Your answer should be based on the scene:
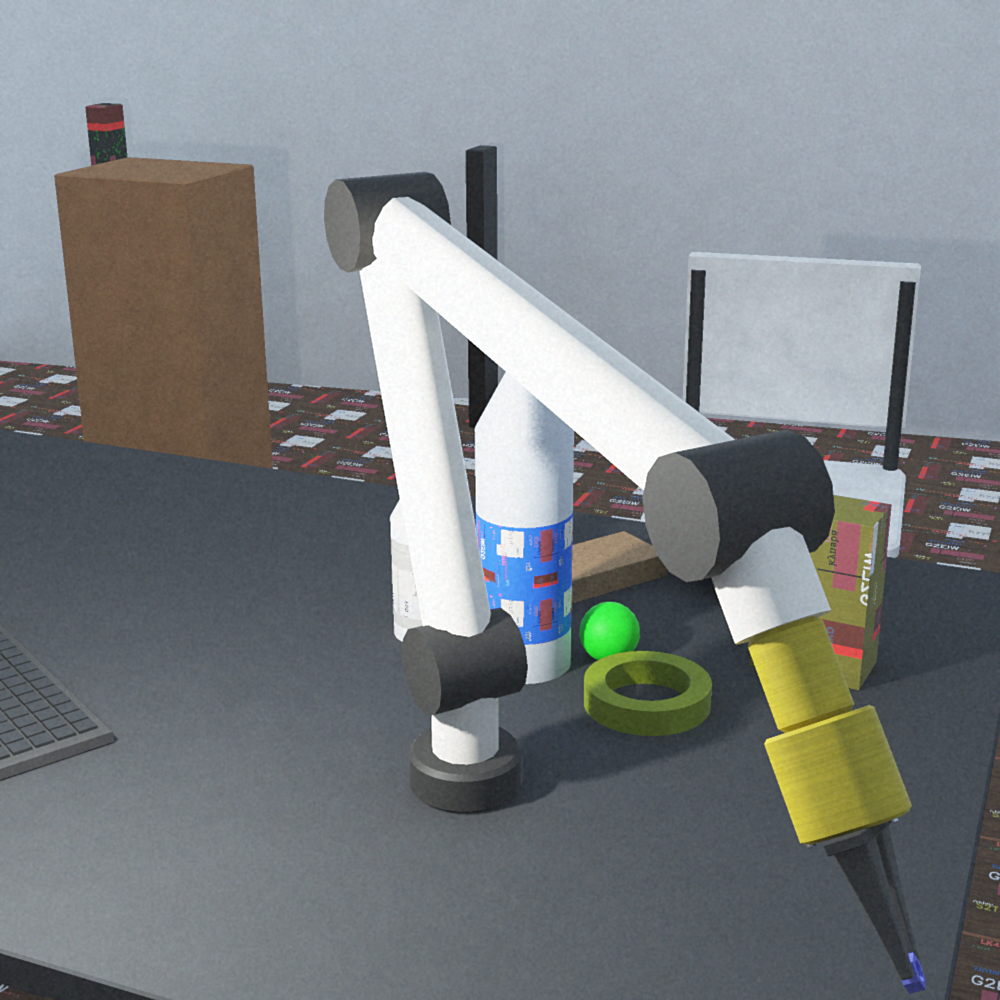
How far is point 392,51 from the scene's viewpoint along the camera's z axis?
4.460 meters

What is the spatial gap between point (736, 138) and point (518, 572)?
126.80 inches

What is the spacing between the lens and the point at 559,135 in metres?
4.410

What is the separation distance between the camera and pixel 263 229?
4.781 metres

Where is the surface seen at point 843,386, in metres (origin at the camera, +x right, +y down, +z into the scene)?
(0.644, -0.213, 2.776)

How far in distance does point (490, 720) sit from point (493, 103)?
3541 millimetres

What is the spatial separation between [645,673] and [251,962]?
0.493 metres

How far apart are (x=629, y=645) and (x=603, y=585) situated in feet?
0.554

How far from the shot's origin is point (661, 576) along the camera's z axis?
5.188 feet

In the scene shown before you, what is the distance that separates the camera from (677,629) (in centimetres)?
146.5

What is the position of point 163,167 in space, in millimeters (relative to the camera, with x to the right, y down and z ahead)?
(-780, -770, 3431)

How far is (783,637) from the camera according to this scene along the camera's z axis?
0.763 meters

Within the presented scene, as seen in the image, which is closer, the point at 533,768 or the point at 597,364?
the point at 597,364

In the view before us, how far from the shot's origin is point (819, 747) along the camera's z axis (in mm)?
747

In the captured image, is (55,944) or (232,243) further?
(232,243)

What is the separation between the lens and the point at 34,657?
138.5cm

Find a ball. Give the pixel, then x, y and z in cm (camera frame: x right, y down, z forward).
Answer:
[609,630], at (10.1, 12.1, 136.8)

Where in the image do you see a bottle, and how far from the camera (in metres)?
(527,521), 1.303 metres

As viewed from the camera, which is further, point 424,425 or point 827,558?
point 827,558
